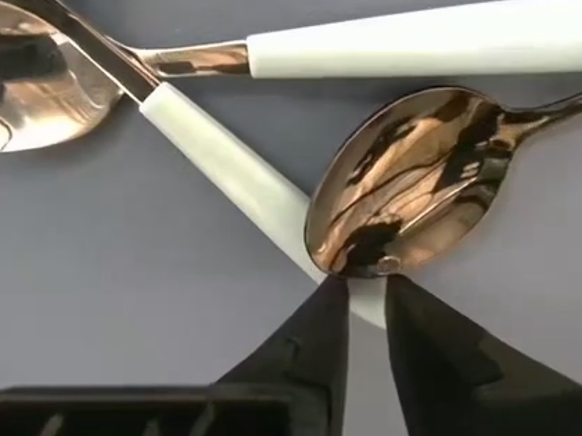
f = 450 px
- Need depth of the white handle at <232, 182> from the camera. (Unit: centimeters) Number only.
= 10.4
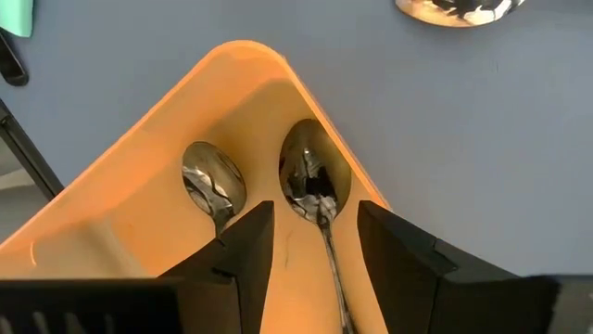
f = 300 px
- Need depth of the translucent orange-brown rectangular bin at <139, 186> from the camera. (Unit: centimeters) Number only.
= 19.7
